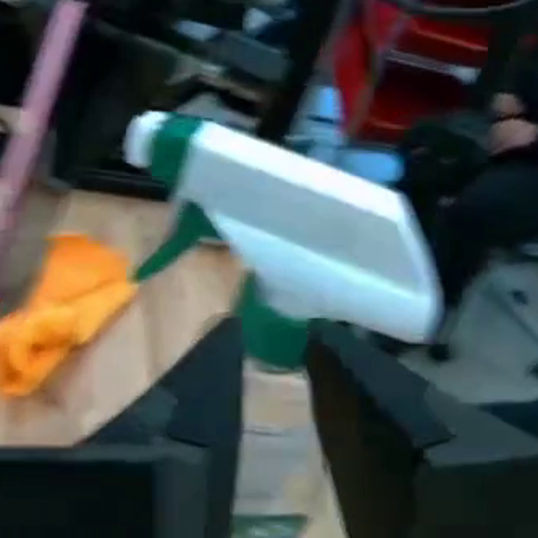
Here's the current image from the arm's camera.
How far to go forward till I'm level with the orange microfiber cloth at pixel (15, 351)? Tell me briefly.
Roughly 21.4 centimetres.
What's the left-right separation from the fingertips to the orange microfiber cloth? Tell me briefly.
For the orange microfiber cloth: 16.0 centimetres to the left.
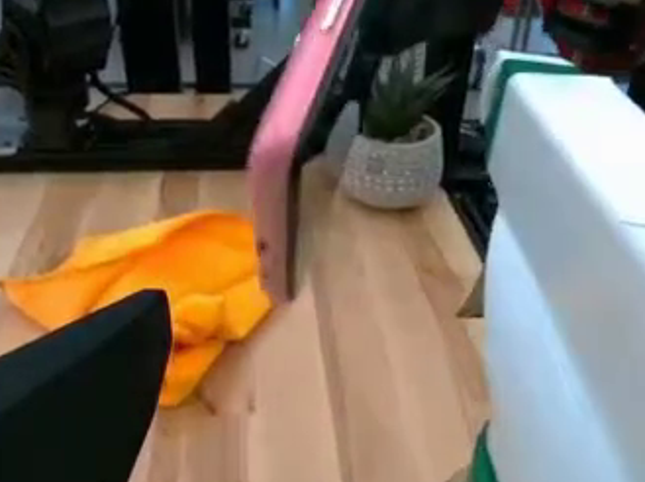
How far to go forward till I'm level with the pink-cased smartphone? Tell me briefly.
Roughly 2.3 centimetres.
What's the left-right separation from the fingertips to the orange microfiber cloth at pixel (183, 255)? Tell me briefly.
For the orange microfiber cloth: 12.4 centimetres to the left.
